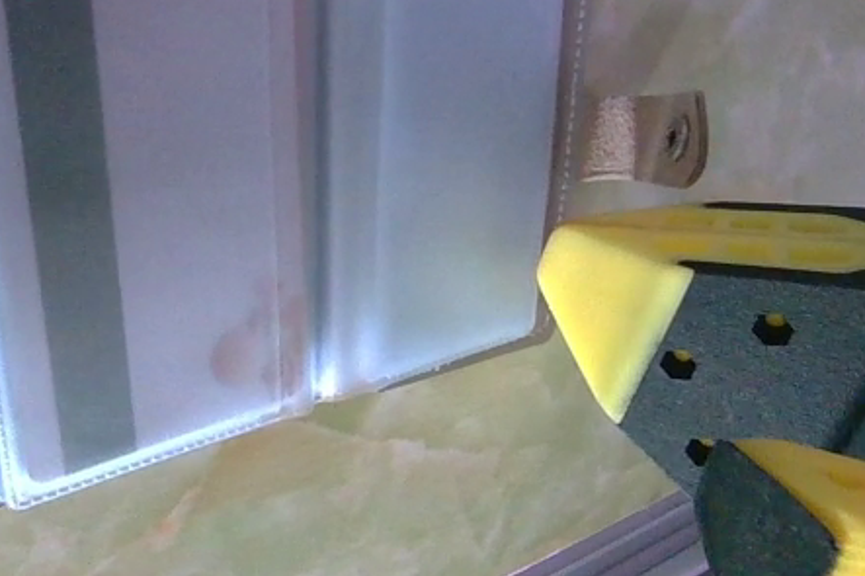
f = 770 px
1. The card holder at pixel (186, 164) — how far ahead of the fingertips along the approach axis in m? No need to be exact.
about 0.05m
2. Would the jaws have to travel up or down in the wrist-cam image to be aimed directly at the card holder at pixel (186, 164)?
up
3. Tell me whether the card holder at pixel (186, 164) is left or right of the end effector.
left
